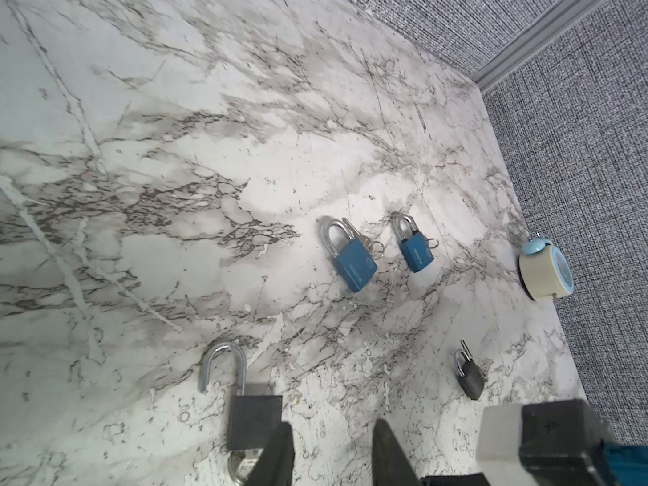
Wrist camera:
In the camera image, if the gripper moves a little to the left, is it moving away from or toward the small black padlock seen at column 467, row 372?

Away from.

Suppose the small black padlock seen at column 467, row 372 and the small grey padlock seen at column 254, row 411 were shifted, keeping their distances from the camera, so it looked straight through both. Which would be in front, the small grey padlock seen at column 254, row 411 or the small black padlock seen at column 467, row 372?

The small grey padlock.

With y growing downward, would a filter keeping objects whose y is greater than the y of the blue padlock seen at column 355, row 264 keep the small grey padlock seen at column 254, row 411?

Yes.

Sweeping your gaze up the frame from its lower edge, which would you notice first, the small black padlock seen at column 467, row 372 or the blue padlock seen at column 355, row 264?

The small black padlock.

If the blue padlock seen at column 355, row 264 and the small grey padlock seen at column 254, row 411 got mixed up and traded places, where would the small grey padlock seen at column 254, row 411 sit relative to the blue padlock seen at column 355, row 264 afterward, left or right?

Right.

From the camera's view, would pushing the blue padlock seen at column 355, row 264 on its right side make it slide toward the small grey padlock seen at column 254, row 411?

Yes.

